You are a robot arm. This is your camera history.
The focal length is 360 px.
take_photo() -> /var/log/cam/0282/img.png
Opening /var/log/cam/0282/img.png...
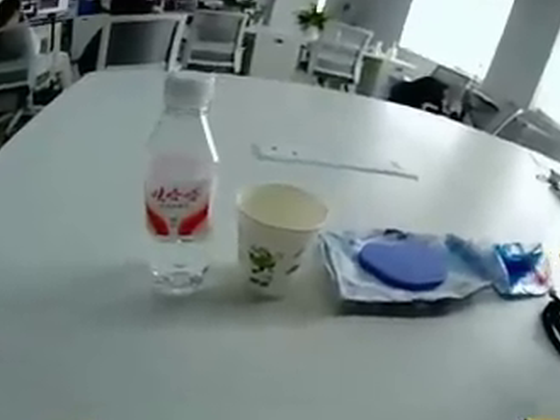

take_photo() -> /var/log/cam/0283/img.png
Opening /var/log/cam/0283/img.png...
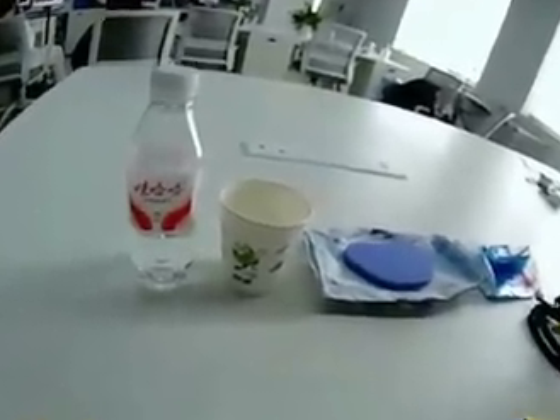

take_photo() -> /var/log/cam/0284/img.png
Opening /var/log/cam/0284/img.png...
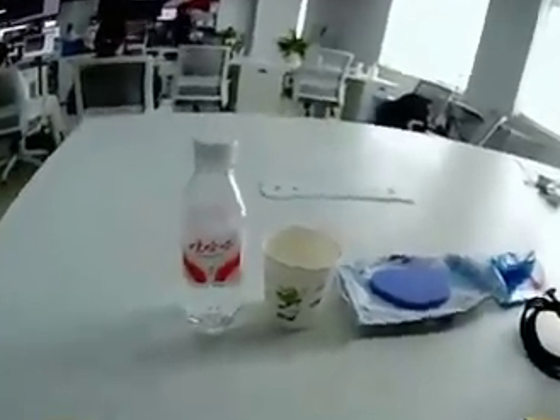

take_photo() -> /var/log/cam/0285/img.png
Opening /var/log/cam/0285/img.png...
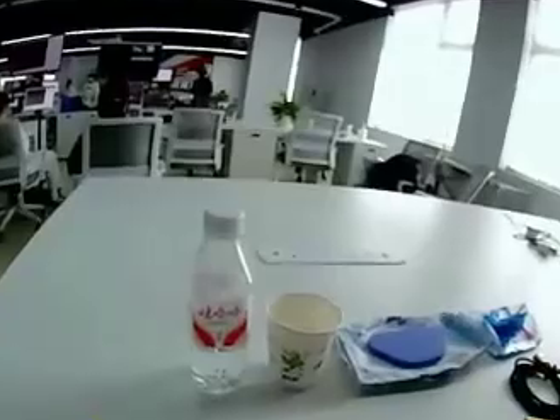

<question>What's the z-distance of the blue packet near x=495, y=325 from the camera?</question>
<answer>43.7 centimetres or so.</answer>
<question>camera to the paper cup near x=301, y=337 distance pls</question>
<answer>I'd say 30.1 centimetres.</answer>
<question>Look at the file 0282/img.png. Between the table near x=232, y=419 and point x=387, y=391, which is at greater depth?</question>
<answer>Point x=387, y=391 is farther.</answer>
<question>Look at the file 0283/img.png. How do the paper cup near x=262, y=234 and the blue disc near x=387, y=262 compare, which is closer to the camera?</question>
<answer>The paper cup is closest.</answer>
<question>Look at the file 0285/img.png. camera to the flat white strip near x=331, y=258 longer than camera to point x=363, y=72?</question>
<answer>No</answer>
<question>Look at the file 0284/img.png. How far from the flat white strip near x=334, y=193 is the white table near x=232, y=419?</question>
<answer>Around 46.7 centimetres, point to point.</answer>
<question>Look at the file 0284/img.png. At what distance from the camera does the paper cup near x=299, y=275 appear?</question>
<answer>Maybe 29.7 centimetres.</answer>
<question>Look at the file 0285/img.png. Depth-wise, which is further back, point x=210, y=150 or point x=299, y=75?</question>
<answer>Point x=299, y=75.</answer>
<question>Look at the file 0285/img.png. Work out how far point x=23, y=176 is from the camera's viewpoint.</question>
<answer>Depth: 220.3 centimetres.</answer>
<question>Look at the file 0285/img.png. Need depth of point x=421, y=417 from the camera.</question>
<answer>It's about 30.0 centimetres away.</answer>
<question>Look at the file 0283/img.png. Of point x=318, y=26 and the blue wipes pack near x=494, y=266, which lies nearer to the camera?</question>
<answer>Going with the blue wipes pack near x=494, y=266.</answer>
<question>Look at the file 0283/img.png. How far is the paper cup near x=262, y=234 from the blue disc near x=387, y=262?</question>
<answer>approx 16.9 centimetres</answer>
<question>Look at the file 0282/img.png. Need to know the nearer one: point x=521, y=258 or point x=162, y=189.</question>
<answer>Point x=162, y=189 is closest.</answer>
